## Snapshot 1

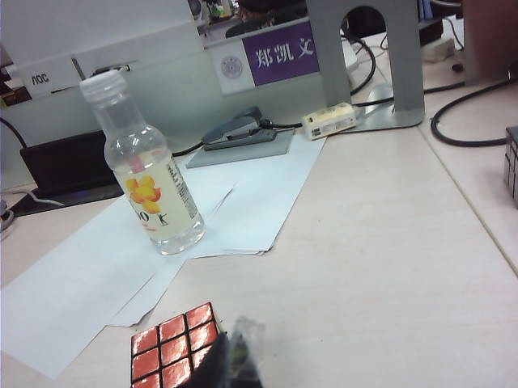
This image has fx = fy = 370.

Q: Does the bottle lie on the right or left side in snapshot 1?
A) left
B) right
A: A
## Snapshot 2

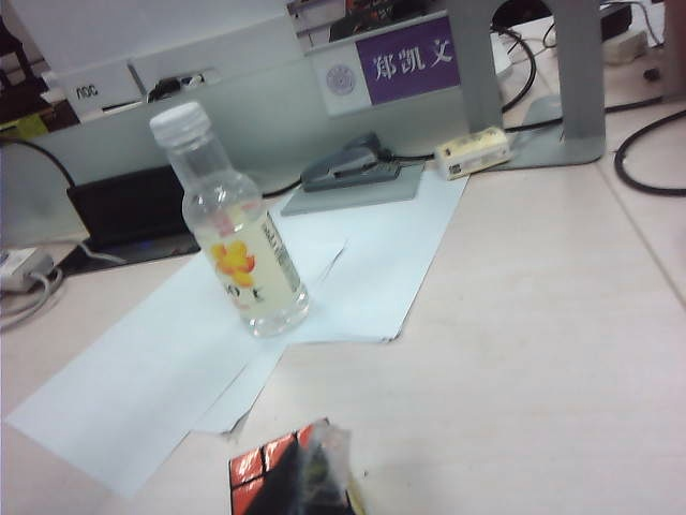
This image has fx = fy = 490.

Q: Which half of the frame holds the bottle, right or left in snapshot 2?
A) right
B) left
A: B
